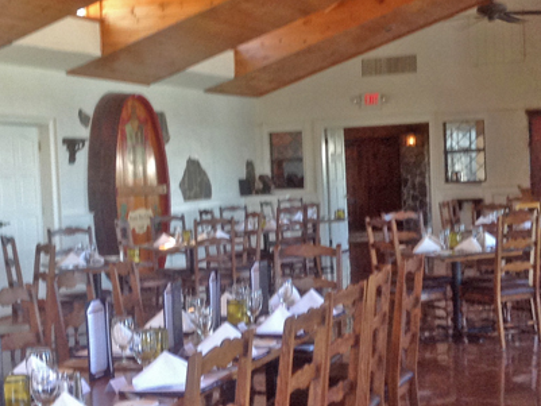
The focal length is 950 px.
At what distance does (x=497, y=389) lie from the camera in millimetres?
6080

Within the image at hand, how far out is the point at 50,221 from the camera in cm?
1033

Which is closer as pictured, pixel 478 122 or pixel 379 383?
pixel 379 383

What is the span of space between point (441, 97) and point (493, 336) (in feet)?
25.0

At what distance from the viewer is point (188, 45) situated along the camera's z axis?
11.2 metres

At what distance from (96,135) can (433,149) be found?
20.6 ft

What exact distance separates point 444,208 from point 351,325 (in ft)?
24.5

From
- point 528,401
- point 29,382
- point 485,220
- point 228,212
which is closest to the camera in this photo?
point 29,382

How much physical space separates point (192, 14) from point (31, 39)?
5.57 feet

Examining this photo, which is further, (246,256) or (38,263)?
(246,256)

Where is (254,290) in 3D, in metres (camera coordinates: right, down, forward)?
(-0.07, 0.39, 4.23)

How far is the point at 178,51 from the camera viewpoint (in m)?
11.4

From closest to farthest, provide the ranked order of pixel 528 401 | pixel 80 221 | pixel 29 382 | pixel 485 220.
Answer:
pixel 29 382
pixel 528 401
pixel 485 220
pixel 80 221

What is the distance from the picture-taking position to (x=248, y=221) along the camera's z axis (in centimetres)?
1214

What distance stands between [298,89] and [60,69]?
5.90 meters

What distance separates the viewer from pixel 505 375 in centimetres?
645

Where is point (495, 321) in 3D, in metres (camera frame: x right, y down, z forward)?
(1.87, 0.99, 7.94)

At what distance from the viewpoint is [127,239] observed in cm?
985

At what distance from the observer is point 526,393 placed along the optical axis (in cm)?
595

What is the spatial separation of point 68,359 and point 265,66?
1053 centimetres

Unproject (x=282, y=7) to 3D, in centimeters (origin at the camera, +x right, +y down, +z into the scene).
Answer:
(14, -232, 1132)

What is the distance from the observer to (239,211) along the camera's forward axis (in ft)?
49.3

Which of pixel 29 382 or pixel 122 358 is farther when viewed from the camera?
pixel 122 358
